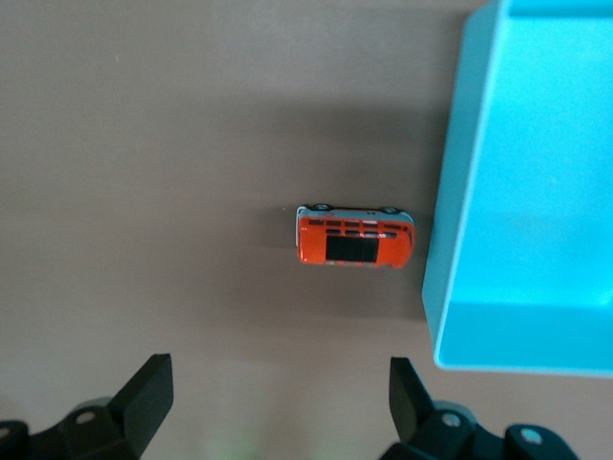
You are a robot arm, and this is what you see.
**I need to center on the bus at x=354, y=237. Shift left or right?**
right

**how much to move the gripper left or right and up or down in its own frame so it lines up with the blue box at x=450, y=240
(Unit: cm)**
right by 13.1 centimetres, up by 3.5 centimetres

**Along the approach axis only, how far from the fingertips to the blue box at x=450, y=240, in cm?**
roughly 15.0 centimetres

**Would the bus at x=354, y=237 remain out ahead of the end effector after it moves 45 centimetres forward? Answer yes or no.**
no

